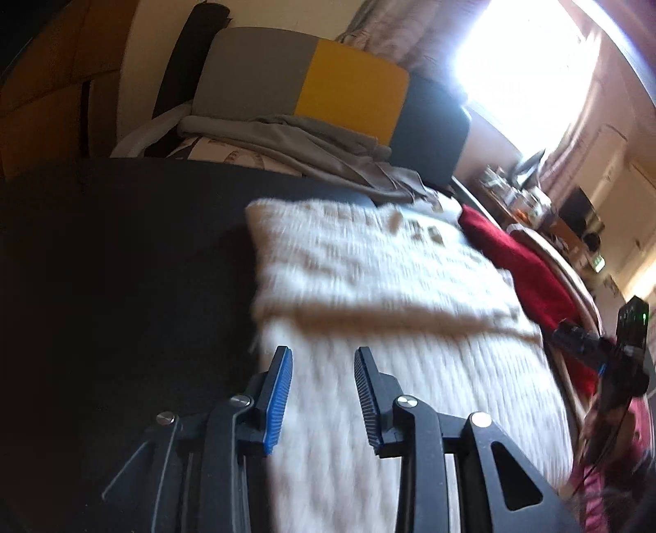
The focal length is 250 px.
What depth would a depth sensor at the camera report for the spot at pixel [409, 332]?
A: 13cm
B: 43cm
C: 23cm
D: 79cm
C
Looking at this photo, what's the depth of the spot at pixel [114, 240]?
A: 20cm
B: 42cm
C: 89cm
A
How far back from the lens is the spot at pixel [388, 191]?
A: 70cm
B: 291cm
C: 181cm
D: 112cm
A
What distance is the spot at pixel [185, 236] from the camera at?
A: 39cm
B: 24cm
B
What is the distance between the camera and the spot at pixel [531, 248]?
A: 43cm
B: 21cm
A
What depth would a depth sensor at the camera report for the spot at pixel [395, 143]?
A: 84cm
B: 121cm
A
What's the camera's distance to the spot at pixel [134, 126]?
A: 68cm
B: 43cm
A
